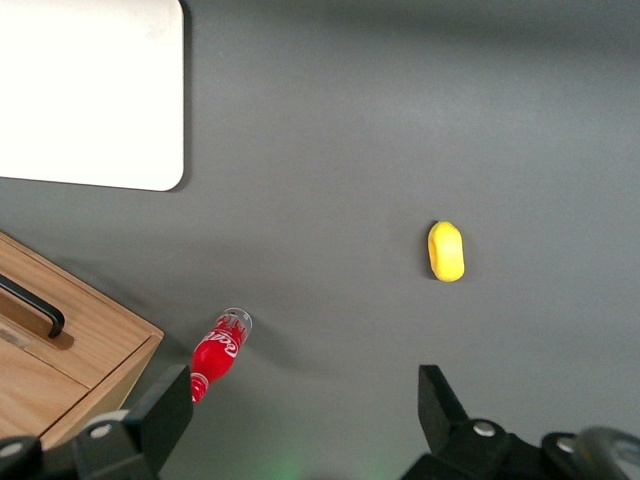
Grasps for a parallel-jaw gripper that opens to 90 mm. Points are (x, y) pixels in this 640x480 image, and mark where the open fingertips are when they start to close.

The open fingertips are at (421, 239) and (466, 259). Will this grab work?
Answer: Yes

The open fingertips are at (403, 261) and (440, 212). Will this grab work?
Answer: No

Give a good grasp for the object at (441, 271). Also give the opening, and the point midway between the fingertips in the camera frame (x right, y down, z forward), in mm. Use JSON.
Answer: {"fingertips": [[422, 252], [464, 248]], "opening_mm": 60, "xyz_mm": [168, 15, 544]}

